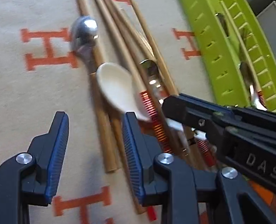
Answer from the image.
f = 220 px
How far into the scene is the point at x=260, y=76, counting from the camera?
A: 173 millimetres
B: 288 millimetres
B
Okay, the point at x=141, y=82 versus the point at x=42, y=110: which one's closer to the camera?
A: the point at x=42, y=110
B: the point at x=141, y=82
A
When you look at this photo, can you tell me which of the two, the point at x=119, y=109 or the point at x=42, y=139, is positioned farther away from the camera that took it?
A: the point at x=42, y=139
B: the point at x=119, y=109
B
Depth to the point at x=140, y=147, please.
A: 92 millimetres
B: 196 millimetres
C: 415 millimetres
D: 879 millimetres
A
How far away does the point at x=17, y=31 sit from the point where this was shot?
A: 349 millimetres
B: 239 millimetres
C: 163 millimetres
C
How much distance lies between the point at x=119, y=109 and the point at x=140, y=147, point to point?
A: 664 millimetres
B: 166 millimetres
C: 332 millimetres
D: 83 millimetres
D
